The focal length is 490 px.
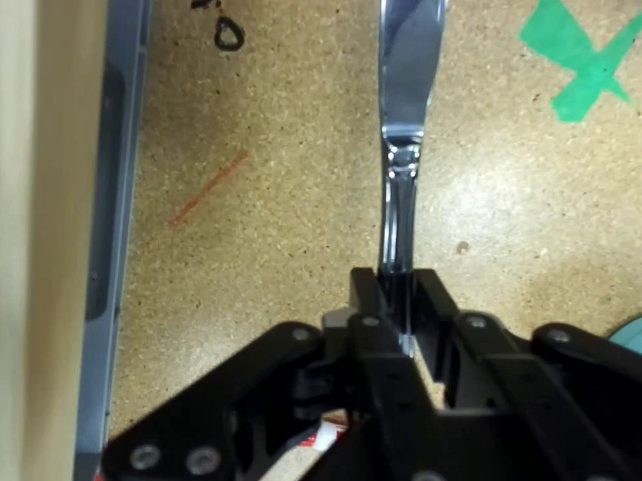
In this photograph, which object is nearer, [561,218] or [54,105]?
[54,105]

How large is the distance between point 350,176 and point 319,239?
0.04 m

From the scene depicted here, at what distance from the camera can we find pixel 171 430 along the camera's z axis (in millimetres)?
87

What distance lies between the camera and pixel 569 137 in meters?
0.25

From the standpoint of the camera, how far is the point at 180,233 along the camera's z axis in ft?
0.77

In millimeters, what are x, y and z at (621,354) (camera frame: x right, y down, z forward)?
(69, 26, 114)

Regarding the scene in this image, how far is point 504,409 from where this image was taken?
0.09 m

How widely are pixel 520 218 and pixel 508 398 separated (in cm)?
19.3

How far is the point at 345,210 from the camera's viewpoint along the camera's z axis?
0.809 feet

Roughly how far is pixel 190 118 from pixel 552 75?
171 mm

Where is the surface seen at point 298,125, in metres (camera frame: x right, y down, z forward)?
(-0.010, -0.053, 0.226)

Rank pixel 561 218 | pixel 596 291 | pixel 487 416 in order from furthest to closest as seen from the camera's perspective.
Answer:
pixel 596 291, pixel 561 218, pixel 487 416

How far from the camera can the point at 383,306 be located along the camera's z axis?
0.460 feet

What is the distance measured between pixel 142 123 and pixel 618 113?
0.23m

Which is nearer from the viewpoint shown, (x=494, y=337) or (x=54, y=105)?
(x=54, y=105)

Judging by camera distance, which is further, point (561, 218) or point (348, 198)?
point (561, 218)

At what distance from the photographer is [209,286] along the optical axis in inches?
9.84

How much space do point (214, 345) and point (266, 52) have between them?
152 millimetres

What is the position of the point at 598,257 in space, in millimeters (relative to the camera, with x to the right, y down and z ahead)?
(160, 10, 286)

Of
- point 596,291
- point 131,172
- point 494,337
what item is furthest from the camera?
point 596,291

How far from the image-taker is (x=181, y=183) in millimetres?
227

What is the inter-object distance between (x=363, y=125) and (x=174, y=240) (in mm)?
106

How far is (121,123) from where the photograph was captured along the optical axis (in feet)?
0.66
